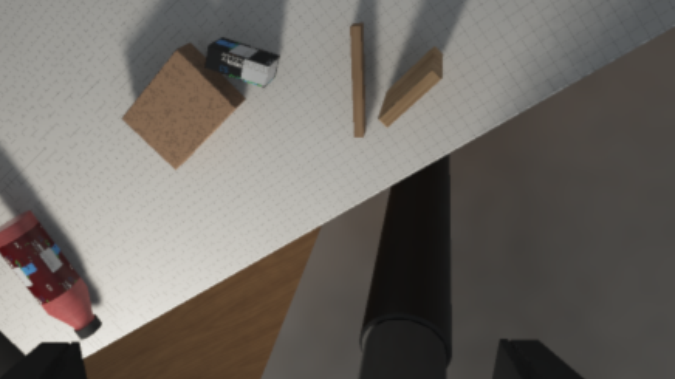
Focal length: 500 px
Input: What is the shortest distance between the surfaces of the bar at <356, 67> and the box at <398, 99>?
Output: 1.8 centimeters
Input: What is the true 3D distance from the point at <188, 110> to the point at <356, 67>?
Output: 14.9 centimeters
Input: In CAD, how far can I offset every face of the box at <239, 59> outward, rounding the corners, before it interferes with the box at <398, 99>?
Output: 9.2 centimeters
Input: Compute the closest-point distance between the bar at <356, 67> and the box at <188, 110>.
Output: 9.6 centimeters
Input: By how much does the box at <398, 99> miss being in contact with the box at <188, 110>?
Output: 12.2 centimeters
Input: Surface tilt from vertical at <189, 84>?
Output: 90 deg
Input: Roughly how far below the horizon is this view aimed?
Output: 59 deg
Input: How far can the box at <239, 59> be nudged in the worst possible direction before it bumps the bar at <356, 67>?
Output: 6.1 centimeters
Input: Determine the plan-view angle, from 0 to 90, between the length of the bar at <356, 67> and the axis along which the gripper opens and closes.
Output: 85 deg
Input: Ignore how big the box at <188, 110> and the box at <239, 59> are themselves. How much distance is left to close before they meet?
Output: 0.8 centimeters
